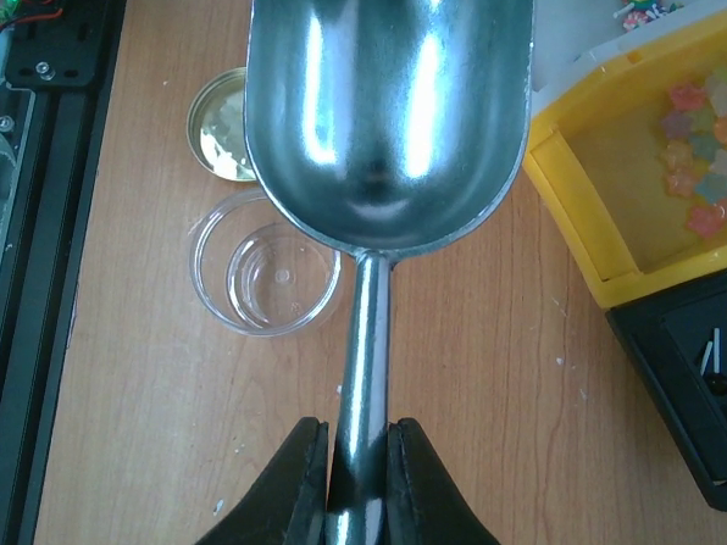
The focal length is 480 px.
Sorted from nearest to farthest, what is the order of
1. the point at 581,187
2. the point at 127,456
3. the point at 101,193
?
1. the point at 581,187
2. the point at 127,456
3. the point at 101,193

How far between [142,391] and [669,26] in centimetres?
37.8

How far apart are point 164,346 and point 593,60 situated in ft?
1.014

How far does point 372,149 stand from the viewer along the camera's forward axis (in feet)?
0.397

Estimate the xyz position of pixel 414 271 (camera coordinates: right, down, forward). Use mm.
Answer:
(33, -1, 318)

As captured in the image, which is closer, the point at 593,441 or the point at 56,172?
the point at 593,441

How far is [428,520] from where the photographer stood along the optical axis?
0.058m

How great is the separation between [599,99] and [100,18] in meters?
0.355

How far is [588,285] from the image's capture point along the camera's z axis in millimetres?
286

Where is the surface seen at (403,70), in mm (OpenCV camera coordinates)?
(10, -52, 124)

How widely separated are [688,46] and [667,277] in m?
0.125

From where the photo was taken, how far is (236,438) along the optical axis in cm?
30.2

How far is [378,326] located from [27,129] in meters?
0.378

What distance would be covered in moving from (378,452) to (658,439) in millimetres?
287

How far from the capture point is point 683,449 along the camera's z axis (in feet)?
0.875

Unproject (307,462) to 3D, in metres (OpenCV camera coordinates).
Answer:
(-0.008, 0.028, 0.071)

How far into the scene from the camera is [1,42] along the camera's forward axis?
0.361m

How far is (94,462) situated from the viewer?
0.302 meters

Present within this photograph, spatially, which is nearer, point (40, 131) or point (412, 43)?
point (412, 43)

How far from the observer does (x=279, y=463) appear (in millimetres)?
70

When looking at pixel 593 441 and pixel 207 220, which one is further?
pixel 207 220

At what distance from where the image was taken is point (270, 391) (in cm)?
30.7

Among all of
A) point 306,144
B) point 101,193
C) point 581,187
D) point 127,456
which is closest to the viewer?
point 306,144
